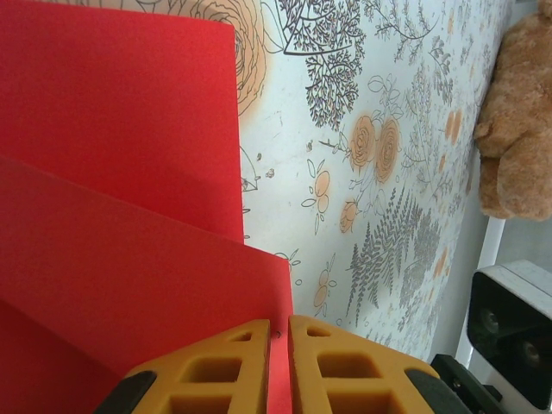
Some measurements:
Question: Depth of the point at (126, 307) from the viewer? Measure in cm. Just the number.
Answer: 7

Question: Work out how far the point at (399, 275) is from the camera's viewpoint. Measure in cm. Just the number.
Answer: 30

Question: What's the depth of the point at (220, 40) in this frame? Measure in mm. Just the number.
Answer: 85

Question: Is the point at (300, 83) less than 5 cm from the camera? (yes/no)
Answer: no

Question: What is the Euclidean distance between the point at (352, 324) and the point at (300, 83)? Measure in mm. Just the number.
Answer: 167

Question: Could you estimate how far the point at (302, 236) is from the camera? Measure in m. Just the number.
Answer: 0.15

